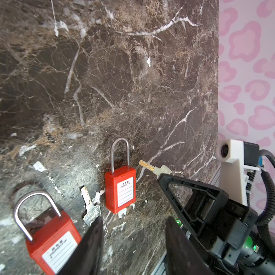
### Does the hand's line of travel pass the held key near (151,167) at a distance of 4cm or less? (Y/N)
N

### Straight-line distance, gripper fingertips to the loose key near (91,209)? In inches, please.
4.4in from the fingertips.

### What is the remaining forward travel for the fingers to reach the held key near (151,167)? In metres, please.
0.123m.

